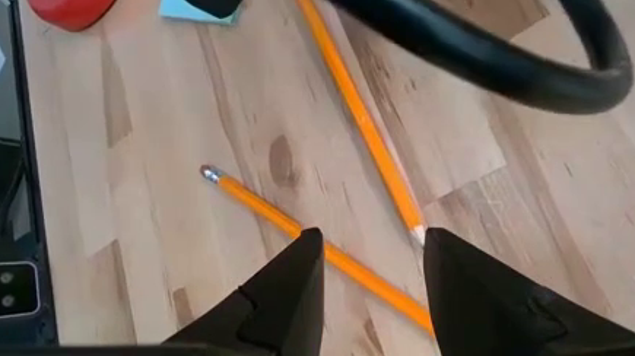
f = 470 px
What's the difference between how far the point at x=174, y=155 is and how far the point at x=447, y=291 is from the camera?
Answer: around 23.4 cm
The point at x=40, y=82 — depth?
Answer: around 44.4 cm
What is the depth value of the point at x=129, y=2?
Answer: around 37.6 cm
